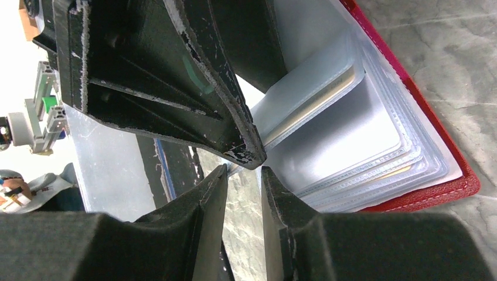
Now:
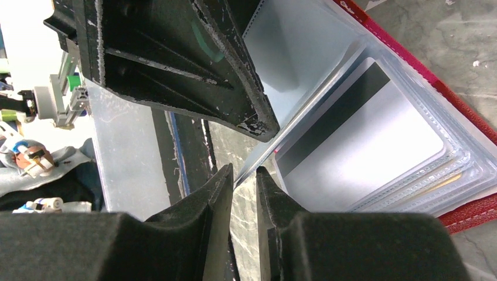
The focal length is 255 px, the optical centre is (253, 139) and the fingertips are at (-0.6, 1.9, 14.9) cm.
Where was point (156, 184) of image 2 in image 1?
[142, 199]
